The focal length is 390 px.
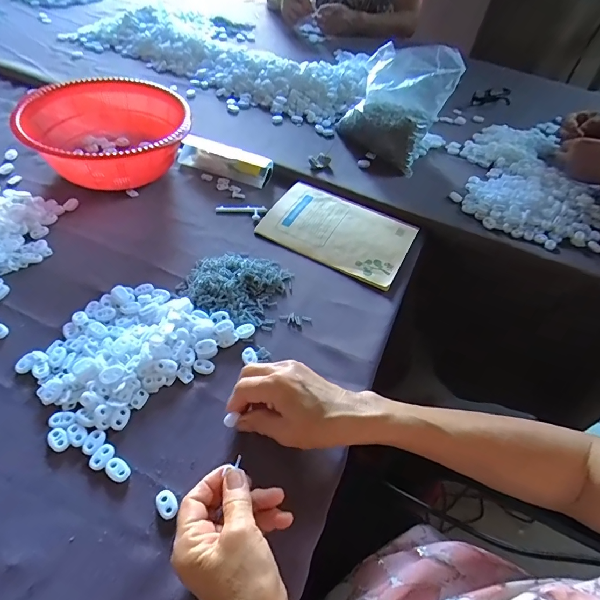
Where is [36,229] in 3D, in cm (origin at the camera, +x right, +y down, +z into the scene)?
(-35.4, -9.5, 52.7)

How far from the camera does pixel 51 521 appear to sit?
0.314m

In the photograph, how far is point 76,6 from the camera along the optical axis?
3.760 feet

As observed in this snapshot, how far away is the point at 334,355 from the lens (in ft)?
1.470

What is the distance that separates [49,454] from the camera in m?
0.344

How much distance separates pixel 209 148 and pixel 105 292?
0.318m

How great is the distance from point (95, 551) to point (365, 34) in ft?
4.648

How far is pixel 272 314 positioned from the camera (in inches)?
18.74

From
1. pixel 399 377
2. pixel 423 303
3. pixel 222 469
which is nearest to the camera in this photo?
pixel 222 469

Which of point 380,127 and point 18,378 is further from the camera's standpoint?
point 380,127

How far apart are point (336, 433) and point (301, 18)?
1.295m

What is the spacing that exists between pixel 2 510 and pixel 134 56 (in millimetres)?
974

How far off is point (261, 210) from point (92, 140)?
327 millimetres

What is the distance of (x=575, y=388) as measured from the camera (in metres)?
0.726

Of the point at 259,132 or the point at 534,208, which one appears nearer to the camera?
the point at 534,208

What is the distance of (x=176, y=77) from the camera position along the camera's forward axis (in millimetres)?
889

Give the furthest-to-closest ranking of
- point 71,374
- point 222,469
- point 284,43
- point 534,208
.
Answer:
point 284,43
point 534,208
point 71,374
point 222,469

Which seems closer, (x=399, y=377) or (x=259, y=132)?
(x=259, y=132)

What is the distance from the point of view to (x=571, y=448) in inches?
13.12

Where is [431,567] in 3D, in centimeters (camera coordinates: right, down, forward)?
(11.1, 22.5, 33.0)

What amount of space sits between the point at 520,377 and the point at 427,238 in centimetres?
35.8

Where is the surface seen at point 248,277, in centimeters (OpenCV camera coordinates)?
(-6.5, -2.9, 49.5)

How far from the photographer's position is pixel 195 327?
434mm
